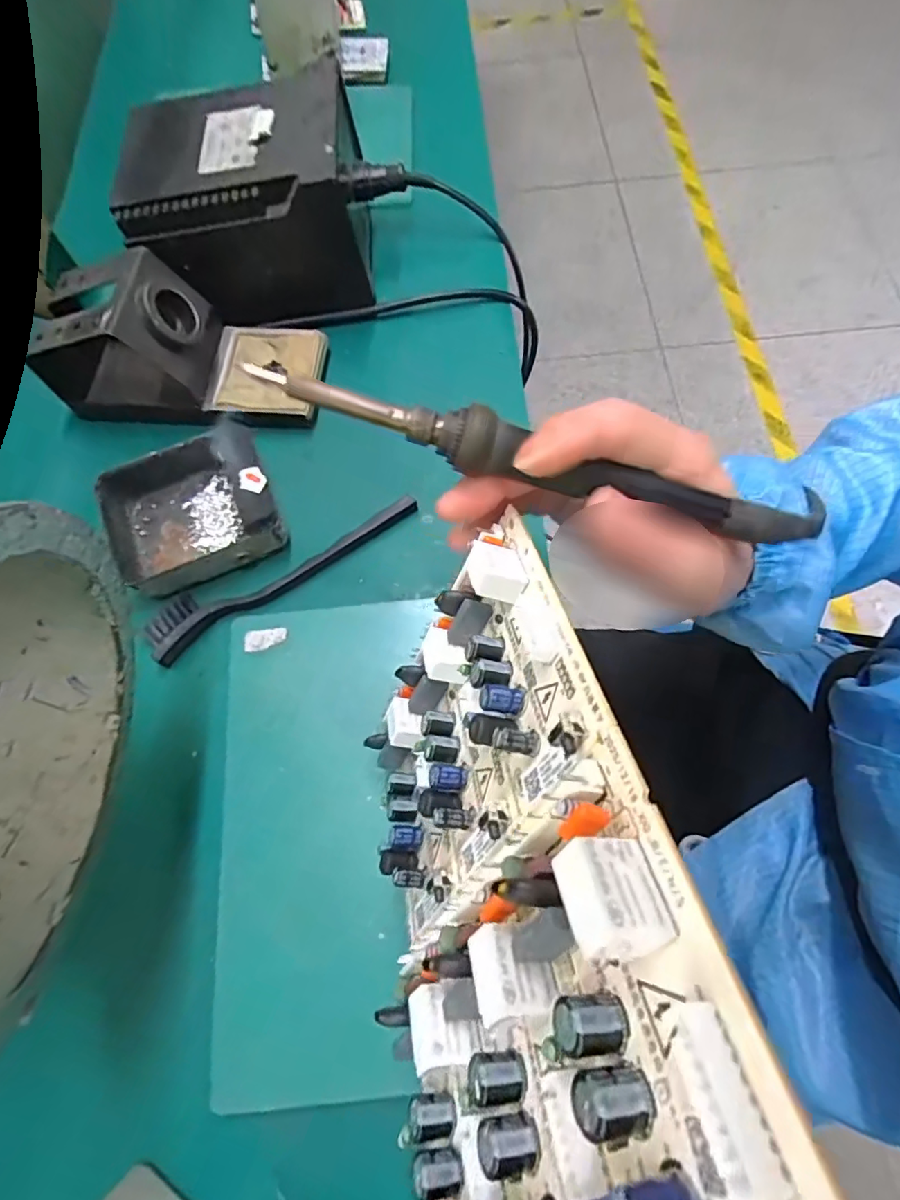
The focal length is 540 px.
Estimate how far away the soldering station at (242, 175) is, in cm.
36.3
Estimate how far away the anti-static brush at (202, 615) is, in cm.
31.2
